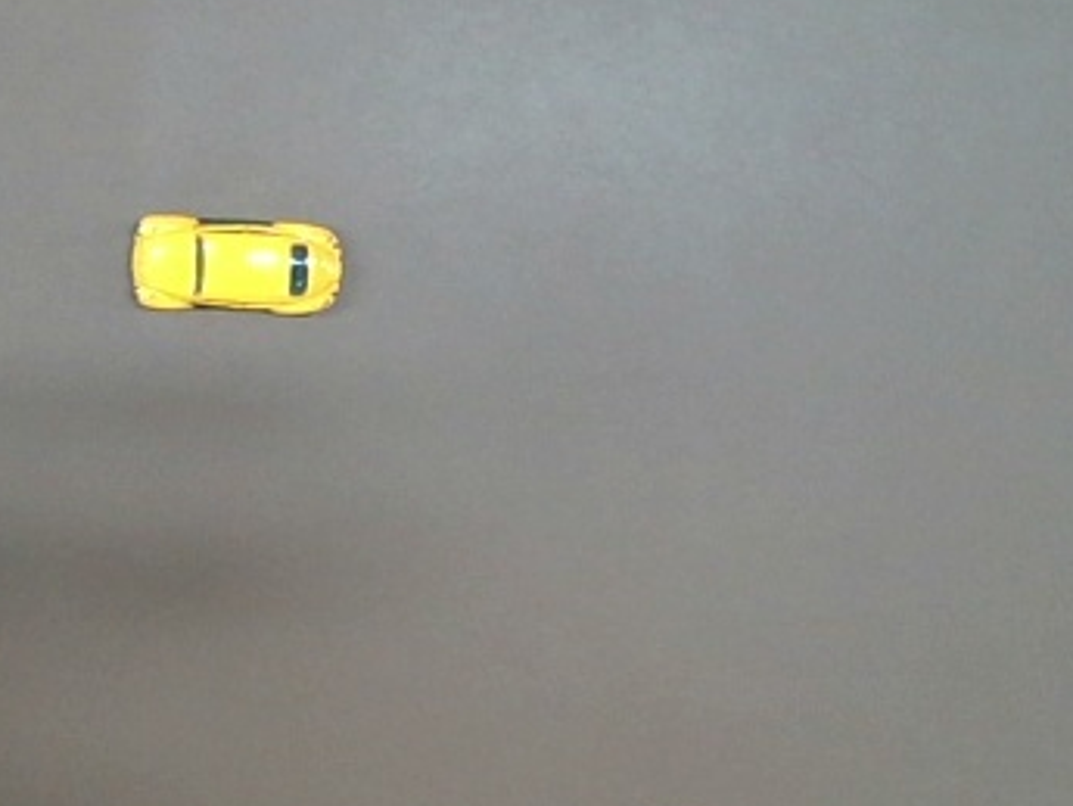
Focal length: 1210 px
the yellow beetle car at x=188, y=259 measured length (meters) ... 0.102
